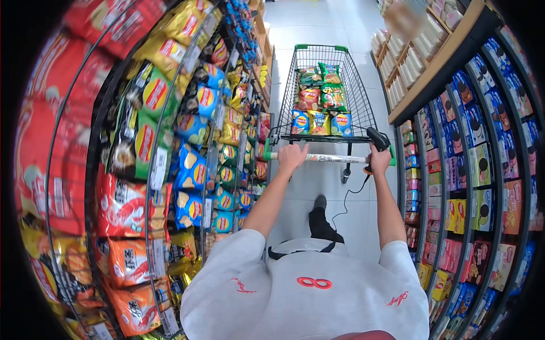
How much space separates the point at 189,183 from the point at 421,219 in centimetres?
156.6

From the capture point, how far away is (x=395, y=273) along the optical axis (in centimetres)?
25.6

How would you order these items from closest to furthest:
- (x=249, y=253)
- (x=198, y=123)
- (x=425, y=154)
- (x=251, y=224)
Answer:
(x=249, y=253) → (x=251, y=224) → (x=198, y=123) → (x=425, y=154)

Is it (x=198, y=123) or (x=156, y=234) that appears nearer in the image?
(x=156, y=234)

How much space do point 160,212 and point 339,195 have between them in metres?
1.470

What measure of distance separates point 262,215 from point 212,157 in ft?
0.979

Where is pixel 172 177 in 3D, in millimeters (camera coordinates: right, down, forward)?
(-359, 21, 490)

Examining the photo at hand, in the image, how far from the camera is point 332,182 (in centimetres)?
155.1

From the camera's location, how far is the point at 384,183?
0.498m

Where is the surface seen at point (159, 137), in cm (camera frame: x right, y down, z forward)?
(-29.2, -8.0, 33.5)

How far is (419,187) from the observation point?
1217 millimetres

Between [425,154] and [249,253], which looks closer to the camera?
[249,253]

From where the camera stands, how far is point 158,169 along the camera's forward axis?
328 millimetres

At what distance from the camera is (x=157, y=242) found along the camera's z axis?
311mm

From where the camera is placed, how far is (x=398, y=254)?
295 millimetres

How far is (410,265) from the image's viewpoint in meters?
0.265

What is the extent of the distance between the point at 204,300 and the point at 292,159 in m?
0.498

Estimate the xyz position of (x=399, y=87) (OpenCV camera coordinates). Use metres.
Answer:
(1.123, -0.810, 1.262)

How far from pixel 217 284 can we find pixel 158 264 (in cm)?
22.3

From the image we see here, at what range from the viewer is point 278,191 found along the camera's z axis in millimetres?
509

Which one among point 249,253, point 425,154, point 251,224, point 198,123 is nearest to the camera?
point 249,253

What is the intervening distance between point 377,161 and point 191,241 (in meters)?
0.750
